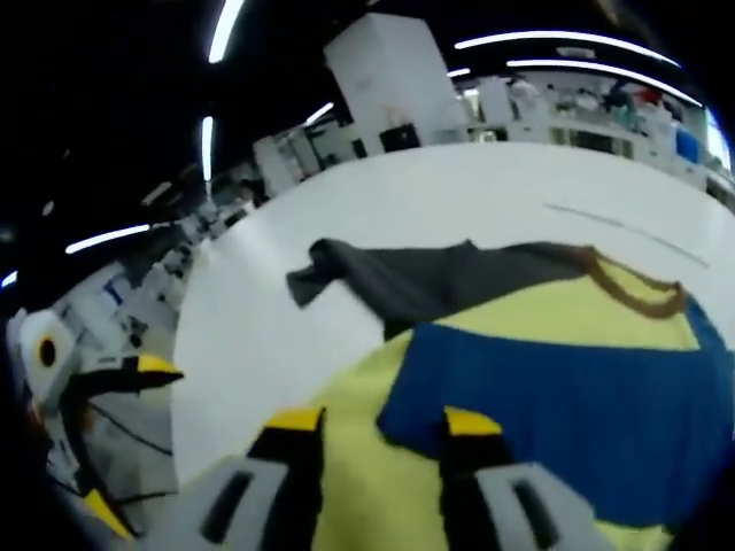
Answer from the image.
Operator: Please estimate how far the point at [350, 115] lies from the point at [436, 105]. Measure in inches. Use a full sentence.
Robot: The direct distance between the point at [350, 115] and the point at [436, 105] works out to 43.0 inches.
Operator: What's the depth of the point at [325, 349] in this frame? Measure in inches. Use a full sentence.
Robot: From the look of it, the point at [325, 349] is 8.3 inches from the camera.
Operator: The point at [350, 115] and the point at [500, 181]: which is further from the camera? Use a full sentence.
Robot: Of the pair the point at [350, 115] and the point at [500, 181], the one farther out is the point at [350, 115].
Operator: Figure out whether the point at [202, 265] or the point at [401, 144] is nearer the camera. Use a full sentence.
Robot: In this photo, of the point at [401, 144] and the point at [202, 265], the one closer to the camera is the point at [202, 265].
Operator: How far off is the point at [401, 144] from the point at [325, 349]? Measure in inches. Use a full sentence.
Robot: The Euclidean distance from the point at [325, 349] to the point at [401, 144] measures 101.3 inches.
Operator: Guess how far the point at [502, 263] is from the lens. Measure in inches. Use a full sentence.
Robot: The camera is separated from the point at [502, 263] by 8.2 inches.
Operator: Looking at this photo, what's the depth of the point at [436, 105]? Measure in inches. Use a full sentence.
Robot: The depth of the point at [436, 105] is 80.7 inches.
